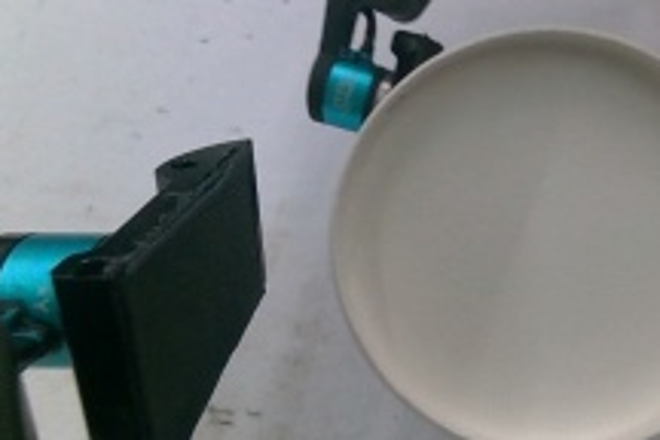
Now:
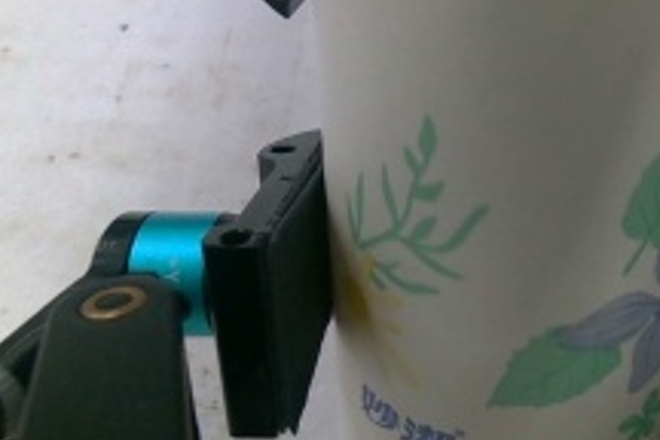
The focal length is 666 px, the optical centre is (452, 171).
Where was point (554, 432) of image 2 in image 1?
out of view
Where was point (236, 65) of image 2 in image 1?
[287, 231]
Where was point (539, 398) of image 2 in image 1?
out of view
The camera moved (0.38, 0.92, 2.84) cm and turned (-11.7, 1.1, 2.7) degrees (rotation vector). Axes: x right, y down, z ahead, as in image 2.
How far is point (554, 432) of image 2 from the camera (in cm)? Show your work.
In image 1: out of view, so can't triangulate
Estimated depth ≈ 7.5 cm
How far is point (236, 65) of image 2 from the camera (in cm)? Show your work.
In image 1: (287, 231)
Lens distortion: small
Without the rotation = (287, 231) rotated by (11.7, -1.1, -2.7) degrees = (273, 103)
Shift in y = 103 - 65 = 38 px
Pixels from centre = 103 - 171 = -68 px
Depth = (focal length × move down - pixels from centre × move ahead) / shift = (666 × 0.92 - (-68) × 2.84) / 38 = (612.72 - (-193.12)) / 38 = 805.84 / 38 = 21.2 cm
